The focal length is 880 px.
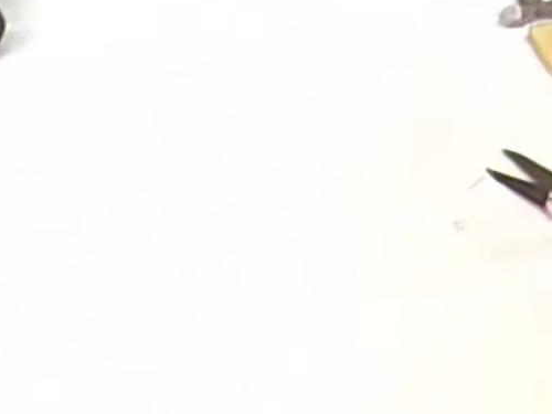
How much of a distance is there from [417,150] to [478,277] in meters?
0.085

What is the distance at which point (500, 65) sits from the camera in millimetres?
467

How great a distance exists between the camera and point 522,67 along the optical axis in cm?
46.1

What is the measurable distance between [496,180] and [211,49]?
20.0 cm

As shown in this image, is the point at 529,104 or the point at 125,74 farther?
the point at 125,74

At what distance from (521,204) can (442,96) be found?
0.090 m

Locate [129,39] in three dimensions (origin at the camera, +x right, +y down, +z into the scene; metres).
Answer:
(-0.083, -0.097, 0.539)

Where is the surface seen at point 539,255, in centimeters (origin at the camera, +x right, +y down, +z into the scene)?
(11.8, 2.2, 38.1)

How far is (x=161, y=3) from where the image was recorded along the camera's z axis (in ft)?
1.829

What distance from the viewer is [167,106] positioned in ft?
1.667

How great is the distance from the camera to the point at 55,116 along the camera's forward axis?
1.665 ft

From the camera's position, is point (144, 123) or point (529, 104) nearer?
point (529, 104)

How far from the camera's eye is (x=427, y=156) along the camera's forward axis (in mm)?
441

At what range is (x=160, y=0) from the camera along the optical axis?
1.832ft

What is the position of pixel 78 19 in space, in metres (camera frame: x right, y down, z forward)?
(-0.112, -0.109, 0.547)

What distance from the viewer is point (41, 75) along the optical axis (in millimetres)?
523

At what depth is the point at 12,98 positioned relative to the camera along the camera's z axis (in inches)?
20.21

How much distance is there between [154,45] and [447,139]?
0.191 meters

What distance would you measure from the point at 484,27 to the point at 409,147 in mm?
95

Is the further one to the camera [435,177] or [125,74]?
[125,74]

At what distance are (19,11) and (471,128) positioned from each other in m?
0.278
